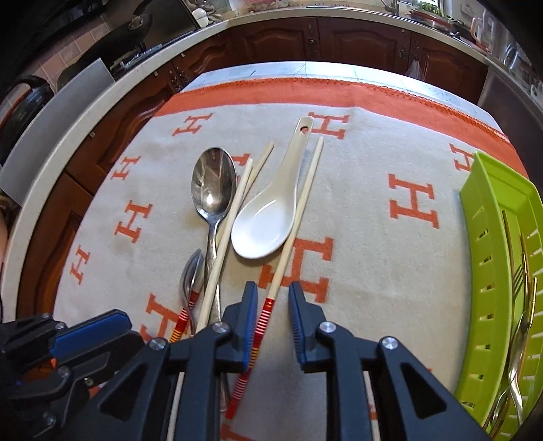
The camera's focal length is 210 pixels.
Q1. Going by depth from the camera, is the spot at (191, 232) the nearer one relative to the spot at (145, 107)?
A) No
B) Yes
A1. B)

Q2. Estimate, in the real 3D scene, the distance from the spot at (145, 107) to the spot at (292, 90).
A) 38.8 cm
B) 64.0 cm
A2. A)

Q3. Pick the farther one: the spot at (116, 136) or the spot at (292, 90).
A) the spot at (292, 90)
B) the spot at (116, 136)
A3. B)

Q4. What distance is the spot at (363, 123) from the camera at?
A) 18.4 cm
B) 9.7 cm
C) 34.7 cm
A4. A)

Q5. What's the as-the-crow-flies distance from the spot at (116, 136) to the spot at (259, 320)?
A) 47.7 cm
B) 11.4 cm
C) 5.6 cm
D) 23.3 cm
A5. A)

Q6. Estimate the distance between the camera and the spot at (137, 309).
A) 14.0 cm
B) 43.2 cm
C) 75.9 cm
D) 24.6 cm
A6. A)

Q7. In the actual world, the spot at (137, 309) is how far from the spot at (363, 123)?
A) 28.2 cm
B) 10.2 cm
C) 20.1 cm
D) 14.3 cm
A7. A)

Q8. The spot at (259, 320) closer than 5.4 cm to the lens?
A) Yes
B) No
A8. B)

